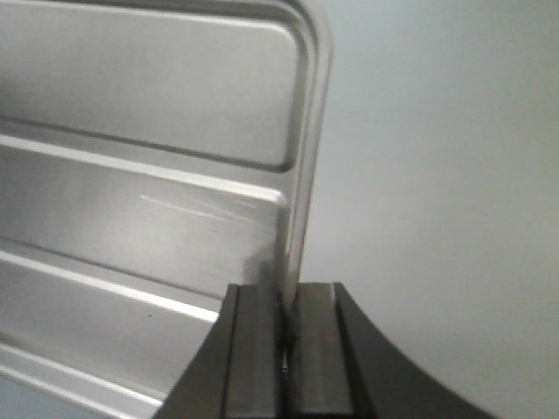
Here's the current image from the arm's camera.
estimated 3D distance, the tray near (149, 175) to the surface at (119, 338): 63 millimetres
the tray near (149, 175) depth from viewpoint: 148 millimetres
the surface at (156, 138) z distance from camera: 143 millimetres
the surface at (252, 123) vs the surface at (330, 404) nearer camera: the surface at (330, 404)
